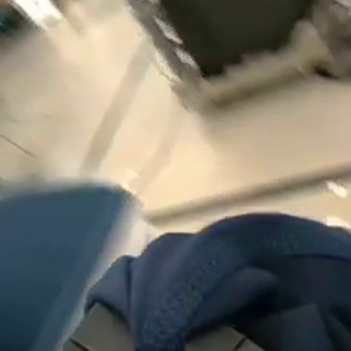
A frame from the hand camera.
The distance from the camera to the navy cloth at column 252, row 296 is 4 inches.
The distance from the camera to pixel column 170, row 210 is 92 inches.
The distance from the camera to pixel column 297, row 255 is 4 inches.
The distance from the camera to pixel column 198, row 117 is 113 inches.
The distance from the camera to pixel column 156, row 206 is 95 inches.
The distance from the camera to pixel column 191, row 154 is 103 inches.
